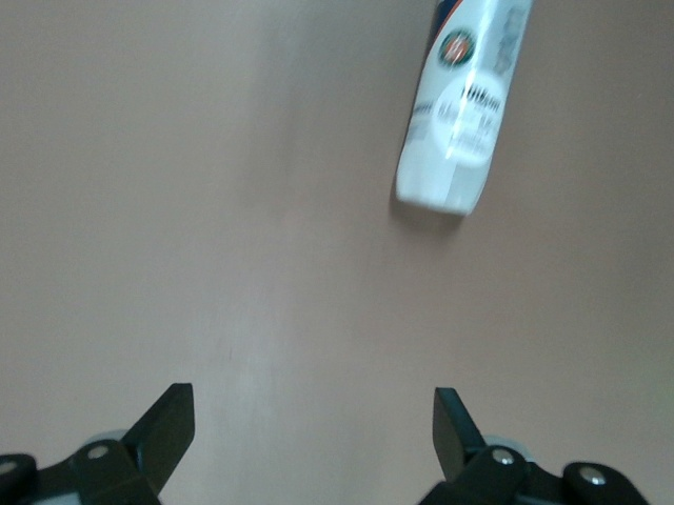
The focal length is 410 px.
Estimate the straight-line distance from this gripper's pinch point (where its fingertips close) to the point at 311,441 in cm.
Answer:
27.9

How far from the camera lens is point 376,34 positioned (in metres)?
0.367

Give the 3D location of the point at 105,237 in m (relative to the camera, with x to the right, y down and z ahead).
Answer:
(-0.209, -0.018, 0.362)

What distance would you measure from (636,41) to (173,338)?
0.533 metres

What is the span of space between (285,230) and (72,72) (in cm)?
22.3

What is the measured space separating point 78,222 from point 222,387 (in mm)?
199

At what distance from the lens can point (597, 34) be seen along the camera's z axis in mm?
393

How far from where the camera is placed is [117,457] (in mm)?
105

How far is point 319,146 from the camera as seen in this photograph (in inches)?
14.74

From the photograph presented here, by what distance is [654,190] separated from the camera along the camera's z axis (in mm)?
422

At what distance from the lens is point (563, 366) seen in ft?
1.436

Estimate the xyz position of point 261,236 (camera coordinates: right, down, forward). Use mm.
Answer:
(-73, -19, 379)

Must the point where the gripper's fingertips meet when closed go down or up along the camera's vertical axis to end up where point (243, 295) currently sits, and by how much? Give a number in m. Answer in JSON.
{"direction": "up", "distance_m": 0.026}

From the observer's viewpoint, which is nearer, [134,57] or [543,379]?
[134,57]

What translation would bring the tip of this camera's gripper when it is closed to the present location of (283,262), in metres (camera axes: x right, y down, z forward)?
(-0.043, -0.057, 0.220)

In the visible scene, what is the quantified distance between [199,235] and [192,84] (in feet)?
0.432

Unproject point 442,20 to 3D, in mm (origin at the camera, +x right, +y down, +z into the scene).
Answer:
(82, -190, 324)

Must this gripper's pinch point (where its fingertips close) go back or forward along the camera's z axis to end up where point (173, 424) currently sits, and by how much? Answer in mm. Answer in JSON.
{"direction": "back", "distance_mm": 31}

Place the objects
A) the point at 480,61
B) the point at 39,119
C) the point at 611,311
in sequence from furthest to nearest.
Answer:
1. the point at 611,311
2. the point at 39,119
3. the point at 480,61

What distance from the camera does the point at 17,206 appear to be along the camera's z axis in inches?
13.75

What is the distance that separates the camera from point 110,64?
13.52 inches

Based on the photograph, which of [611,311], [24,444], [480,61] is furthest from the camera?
[611,311]

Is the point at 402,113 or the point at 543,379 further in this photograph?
the point at 543,379

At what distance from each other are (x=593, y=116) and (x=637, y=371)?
0.931 feet

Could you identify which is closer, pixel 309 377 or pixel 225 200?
pixel 225 200

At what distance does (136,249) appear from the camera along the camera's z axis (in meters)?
0.366

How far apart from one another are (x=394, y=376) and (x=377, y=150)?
224mm
